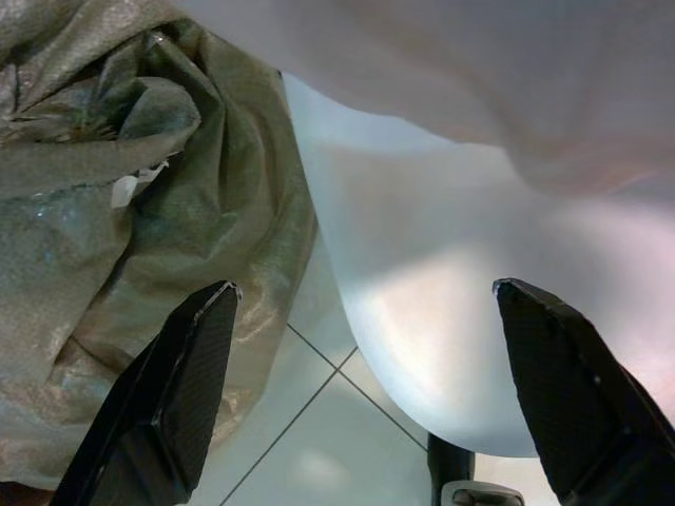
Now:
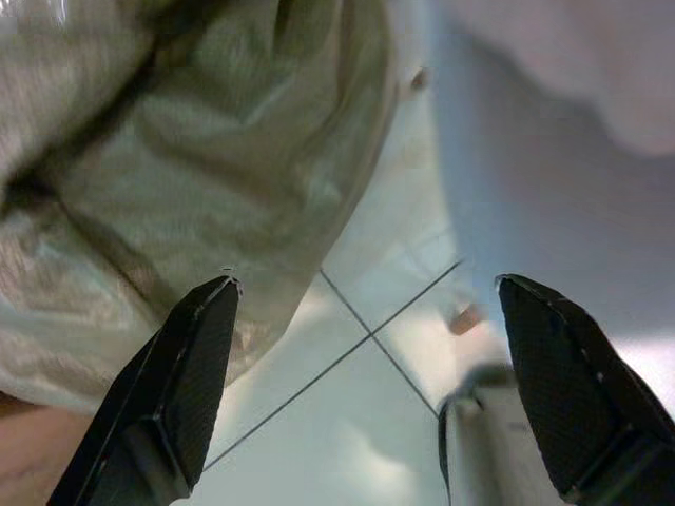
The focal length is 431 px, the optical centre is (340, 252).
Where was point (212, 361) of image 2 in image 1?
on the gripper
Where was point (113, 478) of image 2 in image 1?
on the gripper
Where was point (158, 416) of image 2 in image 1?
on the gripper
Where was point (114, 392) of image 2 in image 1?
on the gripper
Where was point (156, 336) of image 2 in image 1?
on the gripper
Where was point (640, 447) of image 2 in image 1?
on the gripper
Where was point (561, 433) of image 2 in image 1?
on the gripper
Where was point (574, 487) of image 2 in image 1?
on the gripper
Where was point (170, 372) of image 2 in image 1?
on the gripper
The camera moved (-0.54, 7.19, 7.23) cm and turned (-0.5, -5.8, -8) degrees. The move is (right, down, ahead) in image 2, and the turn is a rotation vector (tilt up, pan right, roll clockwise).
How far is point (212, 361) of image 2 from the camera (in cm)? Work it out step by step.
Same point in image 1: it moves with the camera, so can't triangulate
Depth by eye ≈ 9.2 cm
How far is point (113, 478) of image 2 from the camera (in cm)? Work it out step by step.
Same point in image 1: it moves with the camera, so can't triangulate
Depth by eye ≈ 6.4 cm
